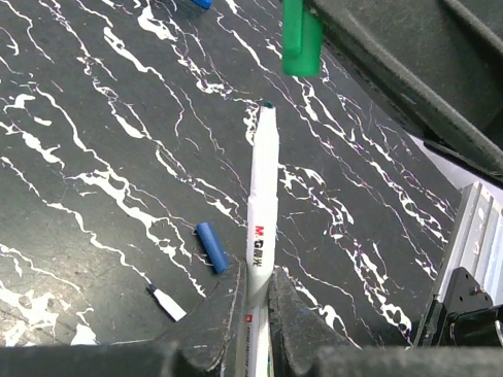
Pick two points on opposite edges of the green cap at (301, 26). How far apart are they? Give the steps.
Physical span ≈ 1.0 cm
Edge pixels: (283, 26), (322, 26)
Span in pixels = 322 - 283 = 39 px
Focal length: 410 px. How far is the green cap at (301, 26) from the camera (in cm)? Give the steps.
Distance = focal length * physical span / span in pixels = 410 * 1.0 / 39 = 10.5 cm
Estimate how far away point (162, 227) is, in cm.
31.3
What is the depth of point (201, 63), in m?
0.407
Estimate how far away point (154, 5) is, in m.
0.404
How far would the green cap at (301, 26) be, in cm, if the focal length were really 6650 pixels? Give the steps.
Distance = focal length * physical span / span in pixels = 6650 * 1.0 / 39 = 170.5 cm
